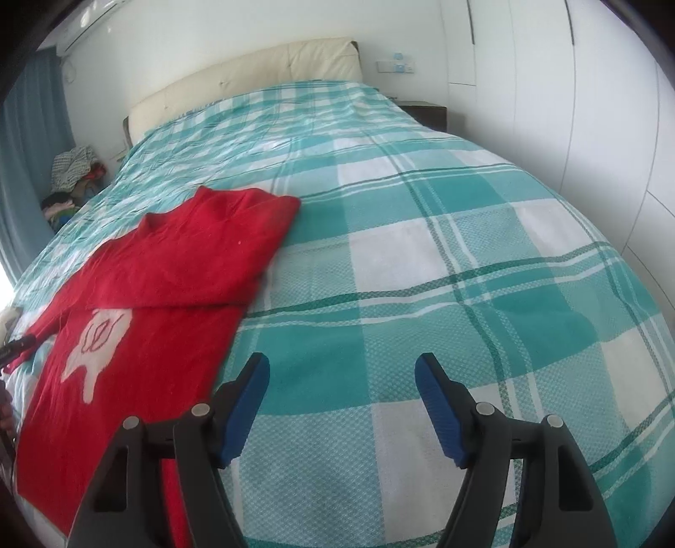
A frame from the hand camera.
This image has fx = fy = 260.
depth of point (149,124)
I need it in inches. Point (149,124) sits about 44.3 inches away.
depth of point (454,84)
I need it in inches. Point (454,84) sits about 48.9 inches away.
depth of point (175,335)
I need it in inches. Point (175,335) sits about 7.1 inches away.
depth of point (469,126)
I need it in inches. Point (469,126) sits about 50.8 inches away.
depth of point (387,506)
I need it in inches. Point (387,506) sits about 3.5 inches away.
depth of point (464,132)
I need it in inches. Point (464,132) sits about 54.4 inches away.
